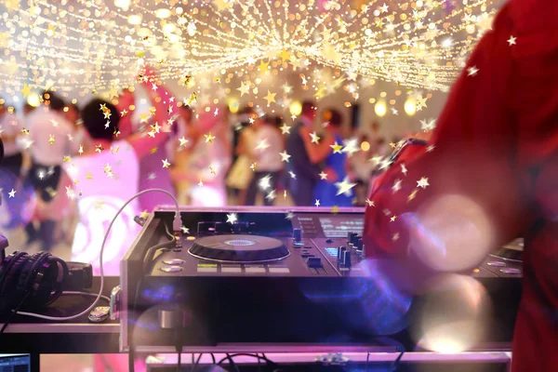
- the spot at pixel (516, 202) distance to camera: 81 cm
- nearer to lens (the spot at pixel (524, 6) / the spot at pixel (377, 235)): the spot at pixel (524, 6)
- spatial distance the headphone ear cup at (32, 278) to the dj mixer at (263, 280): 41 cm
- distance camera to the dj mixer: 102 cm
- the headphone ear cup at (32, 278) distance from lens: 112 cm
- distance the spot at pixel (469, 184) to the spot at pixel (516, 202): 6 cm
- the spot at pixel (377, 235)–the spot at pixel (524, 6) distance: 37 cm
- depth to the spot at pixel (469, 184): 81 cm
